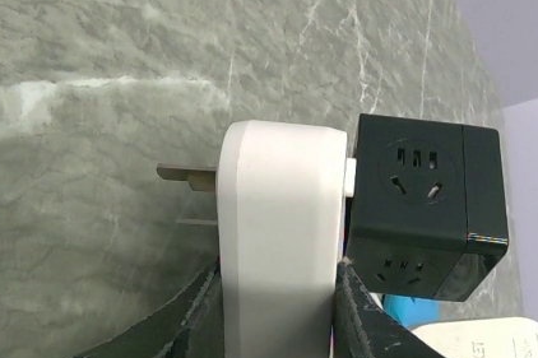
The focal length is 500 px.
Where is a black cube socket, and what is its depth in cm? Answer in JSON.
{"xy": [428, 237], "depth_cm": 18.0}
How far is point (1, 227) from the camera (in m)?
0.132
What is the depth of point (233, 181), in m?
0.117
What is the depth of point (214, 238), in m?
0.201
